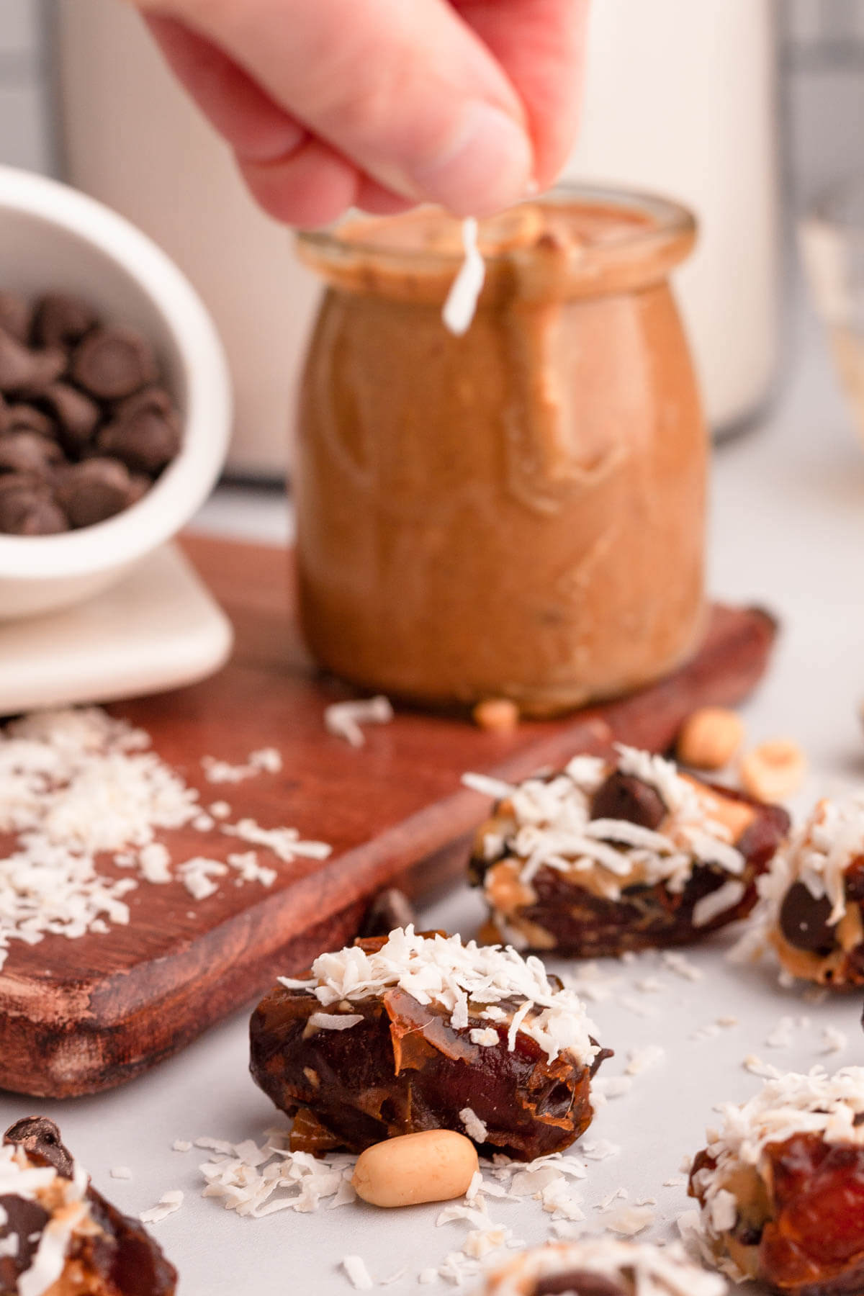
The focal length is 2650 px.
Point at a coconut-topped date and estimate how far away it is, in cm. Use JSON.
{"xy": [428, 1046], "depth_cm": 31.7}
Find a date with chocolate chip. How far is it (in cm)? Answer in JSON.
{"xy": [619, 858], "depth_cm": 36.1}
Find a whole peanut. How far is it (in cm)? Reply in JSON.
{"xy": [416, 1169], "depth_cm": 31.1}
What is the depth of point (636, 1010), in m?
0.357
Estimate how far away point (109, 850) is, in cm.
37.6
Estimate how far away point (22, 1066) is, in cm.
33.6
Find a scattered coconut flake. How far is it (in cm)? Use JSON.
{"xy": [465, 284], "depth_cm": 36.8}
